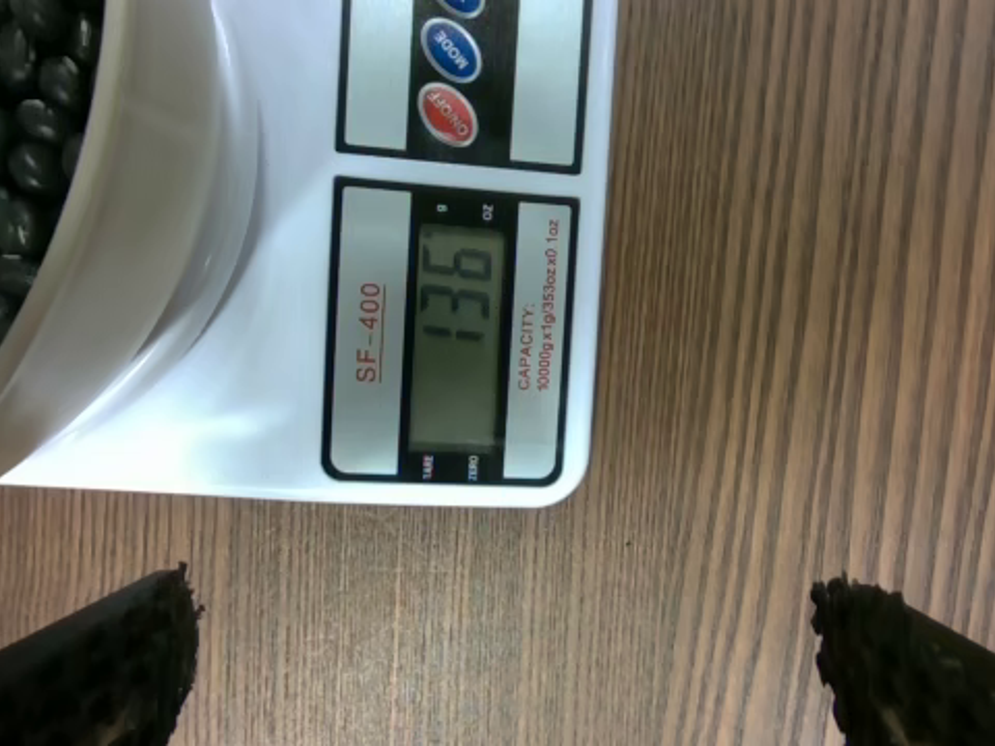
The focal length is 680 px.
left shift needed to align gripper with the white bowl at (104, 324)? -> Yes.
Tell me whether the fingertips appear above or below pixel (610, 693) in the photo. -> Above.
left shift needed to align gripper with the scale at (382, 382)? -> Yes.
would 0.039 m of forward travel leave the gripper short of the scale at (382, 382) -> Yes.
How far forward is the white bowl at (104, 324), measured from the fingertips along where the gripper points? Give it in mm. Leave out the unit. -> 8
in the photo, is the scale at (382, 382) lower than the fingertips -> No.
